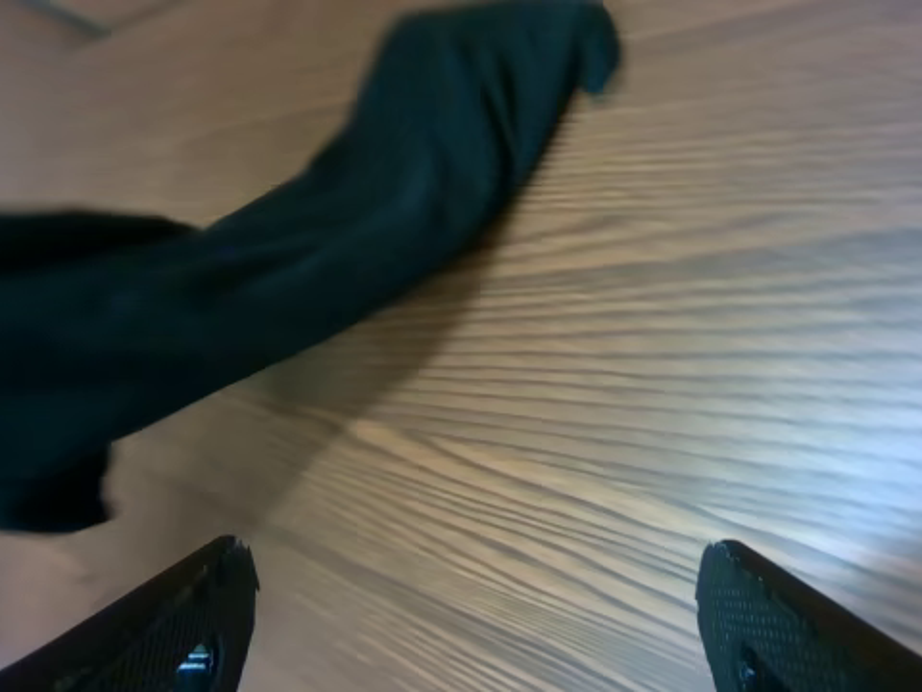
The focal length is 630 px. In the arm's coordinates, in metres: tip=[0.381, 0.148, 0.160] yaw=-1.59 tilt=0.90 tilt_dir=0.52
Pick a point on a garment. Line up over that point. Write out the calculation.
Garment: pixel (64, 323)
Going straight down, the gripper lands at: (725, 556)
Offset right in the image ≈ -0.205 m
Offset up in the image ≈ 0.084 m
Image right, in the arm's axes = (cos(yaw), sin(yaw)) = (cos(-1.59), sin(-1.59)) = (-0.019, -1.000)
Image up, in the arm's axes = (-sin(yaw), cos(yaw)) = (1.000, -0.019)
Move = offset right × image right + offset up × image up = -0.205 × (-0.019, -1.000) + 0.084 × (1.000, -0.019) = (0.088, 0.203) m
Target = tip + move = (0.381, 0.148) + (0.088, 0.203) = (0.469, 0.351) m
Distance to move = √(0.088² + 0.203²) = 0.221 m
Lined up before moving (within 0.02 m)? 0.221 ≥ 0.02, so no
